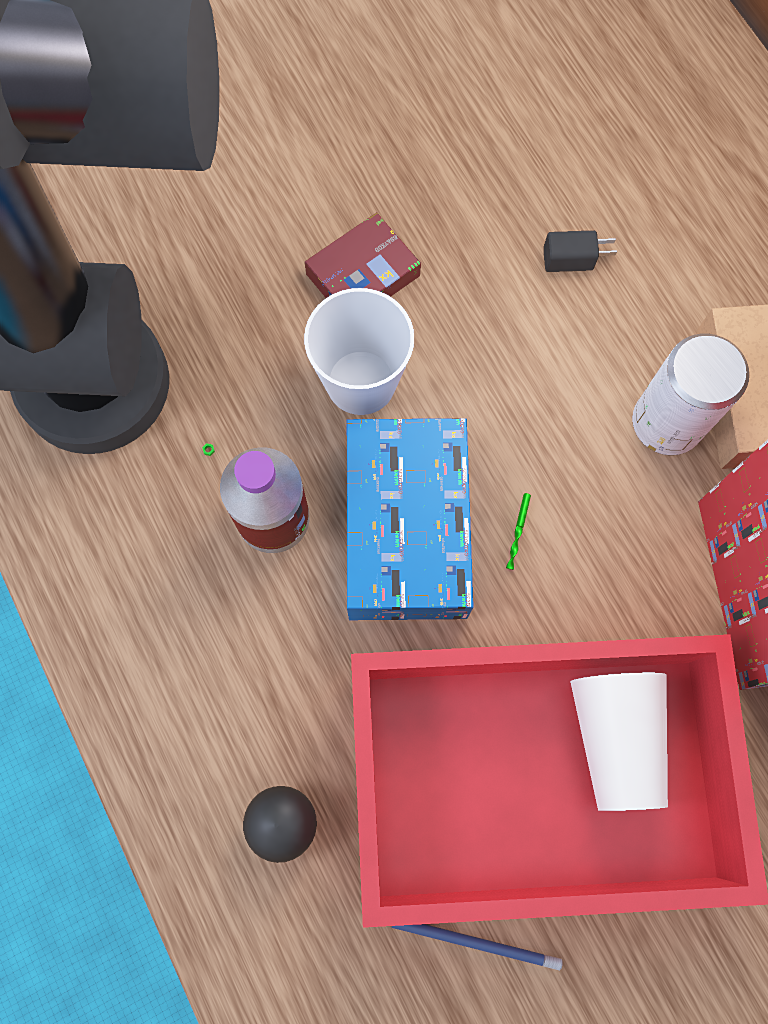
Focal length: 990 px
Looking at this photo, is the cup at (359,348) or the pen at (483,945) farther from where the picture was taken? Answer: cup
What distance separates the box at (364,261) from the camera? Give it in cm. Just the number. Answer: 93
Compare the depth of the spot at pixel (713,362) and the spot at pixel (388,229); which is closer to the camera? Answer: spot at pixel (713,362)
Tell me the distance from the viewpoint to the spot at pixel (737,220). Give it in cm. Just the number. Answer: 97
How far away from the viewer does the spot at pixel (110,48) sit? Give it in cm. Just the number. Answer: 56
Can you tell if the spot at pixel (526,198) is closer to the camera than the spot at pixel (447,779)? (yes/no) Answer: No.
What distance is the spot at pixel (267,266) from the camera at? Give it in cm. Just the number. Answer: 95
